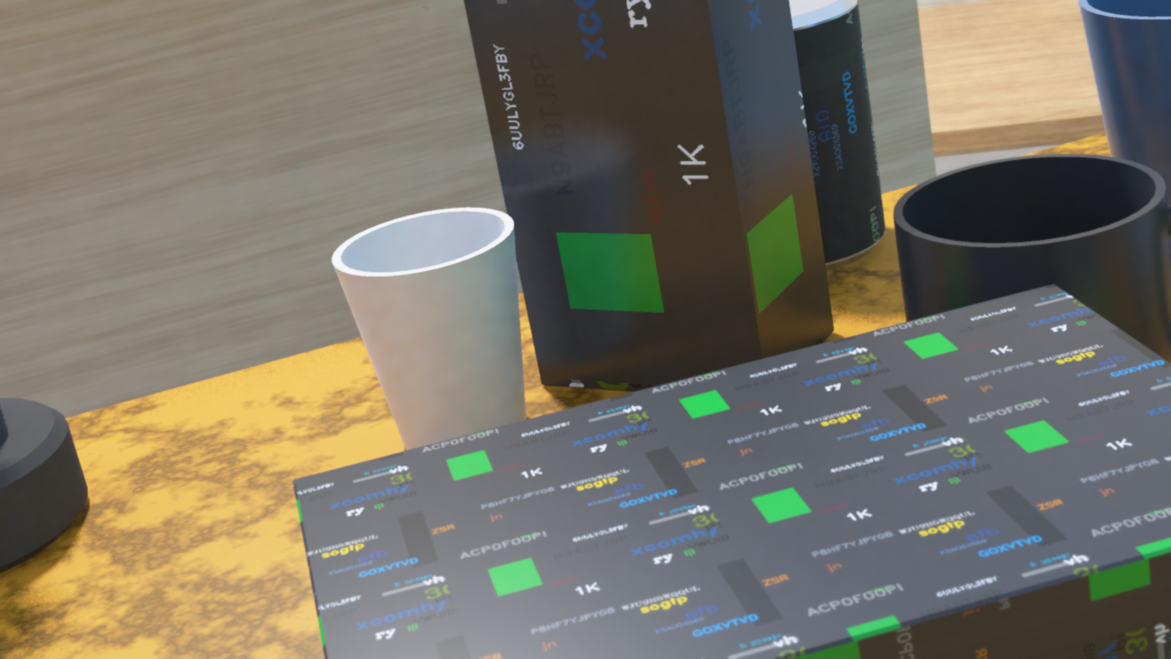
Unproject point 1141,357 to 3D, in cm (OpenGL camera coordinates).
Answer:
(14.8, -0.7, -49.2)

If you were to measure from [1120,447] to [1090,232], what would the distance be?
5.08 inches

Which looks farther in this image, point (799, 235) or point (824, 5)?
point (824, 5)

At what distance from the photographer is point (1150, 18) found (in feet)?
2.156

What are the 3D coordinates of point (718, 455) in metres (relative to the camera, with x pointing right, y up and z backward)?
(0.035, -0.033, -0.482)

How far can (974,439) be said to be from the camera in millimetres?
465

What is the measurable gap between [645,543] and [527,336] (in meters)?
0.332

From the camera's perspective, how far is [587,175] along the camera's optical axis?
669 millimetres

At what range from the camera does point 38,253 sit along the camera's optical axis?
1.029 meters

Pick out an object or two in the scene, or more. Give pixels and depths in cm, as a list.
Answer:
- cup [440, 319]: 64.3 cm

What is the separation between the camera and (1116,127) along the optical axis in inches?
27.39

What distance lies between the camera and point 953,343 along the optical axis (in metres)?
0.521

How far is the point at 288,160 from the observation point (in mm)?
1053

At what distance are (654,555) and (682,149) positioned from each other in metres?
0.236

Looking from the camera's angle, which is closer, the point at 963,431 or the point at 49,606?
the point at 963,431

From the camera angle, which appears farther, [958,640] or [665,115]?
[665,115]

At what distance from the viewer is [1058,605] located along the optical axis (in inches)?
15.76

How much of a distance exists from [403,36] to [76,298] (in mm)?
236
